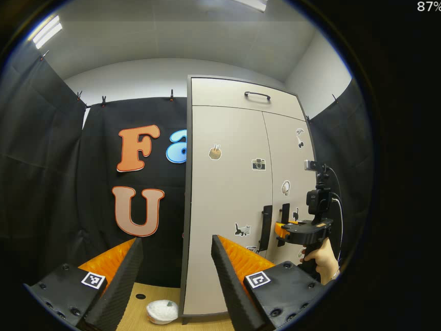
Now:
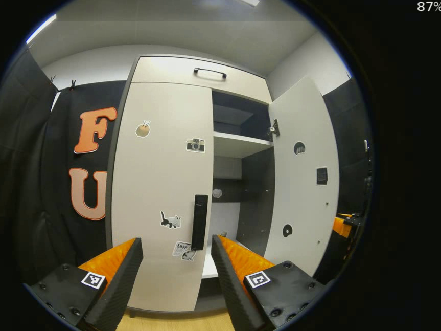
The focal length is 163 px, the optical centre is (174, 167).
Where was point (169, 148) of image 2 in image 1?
[238, 168]
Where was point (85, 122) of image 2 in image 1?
[125, 140]
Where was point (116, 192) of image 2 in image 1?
[194, 209]
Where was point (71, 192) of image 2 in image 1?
[115, 210]
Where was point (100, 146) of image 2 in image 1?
[147, 164]
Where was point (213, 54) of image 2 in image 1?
[234, 66]
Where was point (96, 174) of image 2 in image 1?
[145, 192]
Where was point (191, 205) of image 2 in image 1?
[259, 215]
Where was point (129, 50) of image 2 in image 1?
[155, 64]
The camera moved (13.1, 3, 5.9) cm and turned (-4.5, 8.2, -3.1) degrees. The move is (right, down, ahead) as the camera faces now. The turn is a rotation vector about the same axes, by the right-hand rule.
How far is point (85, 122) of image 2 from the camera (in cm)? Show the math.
In image 1: (125, 140)
Lens distortion: too large to triangulate
Estimated depth ≈ 104.2 cm
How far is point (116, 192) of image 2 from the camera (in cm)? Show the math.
In image 1: (194, 209)
Lens distortion: too large to triangulate
Estimated depth ≈ 38.4 cm
